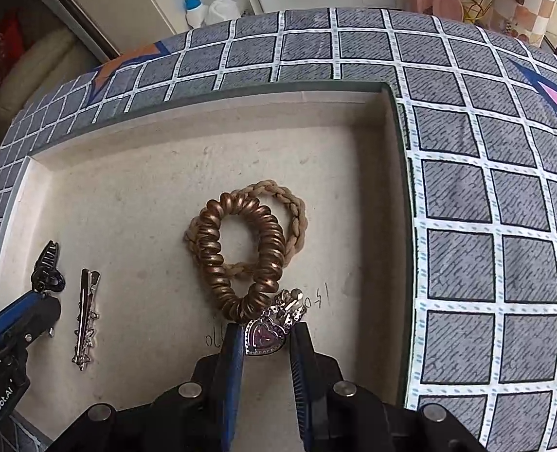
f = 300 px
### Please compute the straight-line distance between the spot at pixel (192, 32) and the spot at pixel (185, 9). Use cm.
100.8

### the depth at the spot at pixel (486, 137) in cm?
14.0

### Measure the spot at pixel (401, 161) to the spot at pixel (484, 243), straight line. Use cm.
6.3

